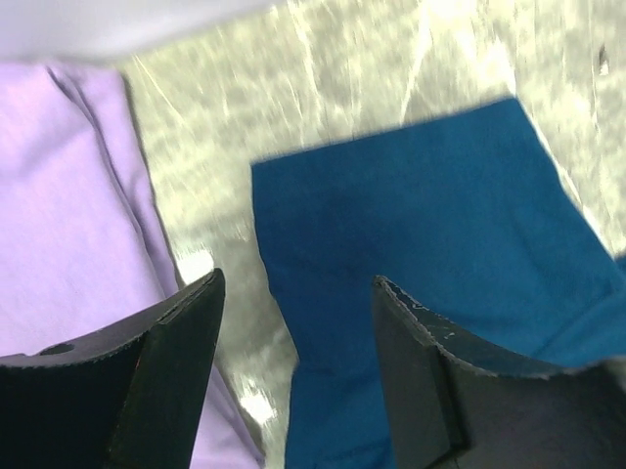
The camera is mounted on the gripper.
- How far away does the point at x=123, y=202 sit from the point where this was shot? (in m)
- 0.182 m
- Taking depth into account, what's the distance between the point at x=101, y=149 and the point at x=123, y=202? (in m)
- 0.027 m
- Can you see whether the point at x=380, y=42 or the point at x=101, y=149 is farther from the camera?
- the point at x=380, y=42
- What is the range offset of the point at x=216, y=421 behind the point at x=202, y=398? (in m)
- 0.060 m
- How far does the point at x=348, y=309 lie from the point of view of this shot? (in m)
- 0.211 m
